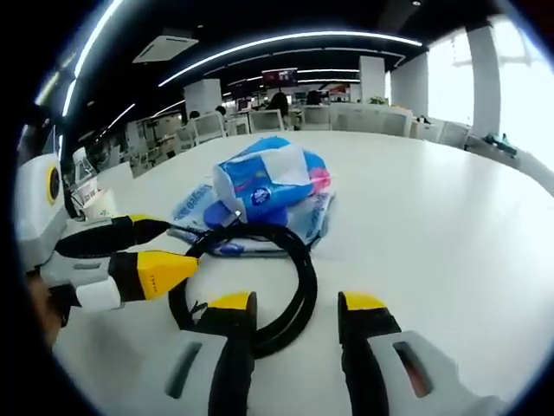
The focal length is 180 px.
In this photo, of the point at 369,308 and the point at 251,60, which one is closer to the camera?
the point at 369,308

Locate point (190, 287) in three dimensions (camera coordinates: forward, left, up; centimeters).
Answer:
(14.5, 9.7, -7.1)

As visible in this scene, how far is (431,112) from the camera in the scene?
8.474ft

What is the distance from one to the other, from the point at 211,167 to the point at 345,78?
18.008ft

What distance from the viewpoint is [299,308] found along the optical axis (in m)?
0.12

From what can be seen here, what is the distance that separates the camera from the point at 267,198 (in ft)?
0.66

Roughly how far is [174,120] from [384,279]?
6.01m

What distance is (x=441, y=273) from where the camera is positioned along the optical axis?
0.13 m

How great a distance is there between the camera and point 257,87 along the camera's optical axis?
4.14 metres

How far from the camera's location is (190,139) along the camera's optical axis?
113.97 inches

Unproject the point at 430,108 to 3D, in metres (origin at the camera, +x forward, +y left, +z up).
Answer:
(2.572, -2.940, 2.193)

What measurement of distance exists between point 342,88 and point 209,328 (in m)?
5.74

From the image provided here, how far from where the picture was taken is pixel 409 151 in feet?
1.70

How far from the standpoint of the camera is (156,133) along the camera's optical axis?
3.85 m

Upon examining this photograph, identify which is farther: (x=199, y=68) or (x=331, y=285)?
(x=199, y=68)

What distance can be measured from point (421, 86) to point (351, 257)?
476.2cm

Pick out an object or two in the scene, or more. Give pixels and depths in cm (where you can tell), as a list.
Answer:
- cable (304, 277)
- blue pack (269, 177): 21.3 cm

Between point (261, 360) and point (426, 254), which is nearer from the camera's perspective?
point (261, 360)
